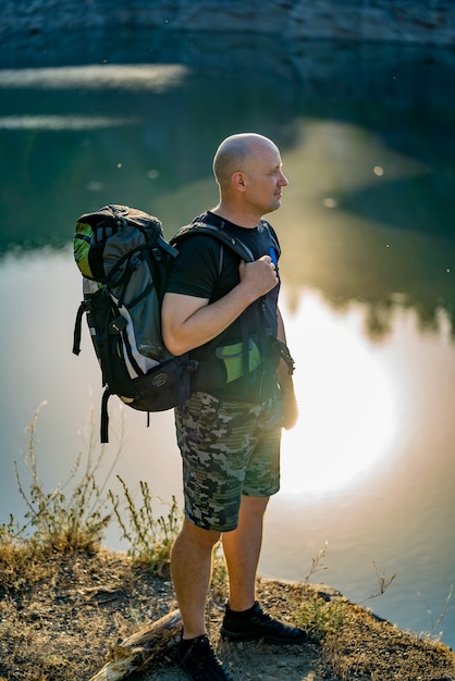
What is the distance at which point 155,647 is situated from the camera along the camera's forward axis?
4.91 meters

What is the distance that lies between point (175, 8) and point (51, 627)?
38.6 m

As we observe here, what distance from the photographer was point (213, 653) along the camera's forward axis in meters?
4.78

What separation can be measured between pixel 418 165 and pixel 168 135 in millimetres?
4307

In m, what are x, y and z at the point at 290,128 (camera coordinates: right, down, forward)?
(0.82, -2.77, 26.27)

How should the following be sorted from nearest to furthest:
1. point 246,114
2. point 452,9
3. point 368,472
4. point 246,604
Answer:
point 246,604 < point 368,472 < point 246,114 < point 452,9

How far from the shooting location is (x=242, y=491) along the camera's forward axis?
482 cm

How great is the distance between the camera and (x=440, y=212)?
62.6ft

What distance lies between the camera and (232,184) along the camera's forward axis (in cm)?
445

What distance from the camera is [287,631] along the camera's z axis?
5.21 metres

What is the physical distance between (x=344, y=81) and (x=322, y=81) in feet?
1.17

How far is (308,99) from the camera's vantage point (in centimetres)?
3003

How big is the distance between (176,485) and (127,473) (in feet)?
0.90

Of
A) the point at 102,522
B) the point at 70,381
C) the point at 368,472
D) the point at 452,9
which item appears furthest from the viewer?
the point at 452,9

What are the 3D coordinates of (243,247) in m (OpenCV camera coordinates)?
(0.03, -0.21, 4.43)

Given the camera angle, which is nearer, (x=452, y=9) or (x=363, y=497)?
(x=363, y=497)

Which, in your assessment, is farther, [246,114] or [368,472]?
[246,114]

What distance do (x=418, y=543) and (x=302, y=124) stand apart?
19.1 metres

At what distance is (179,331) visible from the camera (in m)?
4.25

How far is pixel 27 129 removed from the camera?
2445 cm

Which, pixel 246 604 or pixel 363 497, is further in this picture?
pixel 363 497

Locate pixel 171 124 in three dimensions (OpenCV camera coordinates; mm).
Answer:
(-737, -2842, 26437)

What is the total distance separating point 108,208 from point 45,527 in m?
2.12
